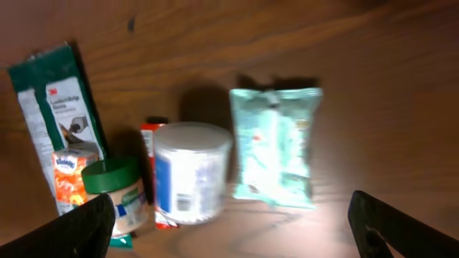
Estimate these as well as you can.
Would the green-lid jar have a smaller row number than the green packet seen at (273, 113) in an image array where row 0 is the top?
No

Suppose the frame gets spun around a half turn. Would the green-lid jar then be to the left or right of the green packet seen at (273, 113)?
Right

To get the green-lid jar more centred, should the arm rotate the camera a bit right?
No

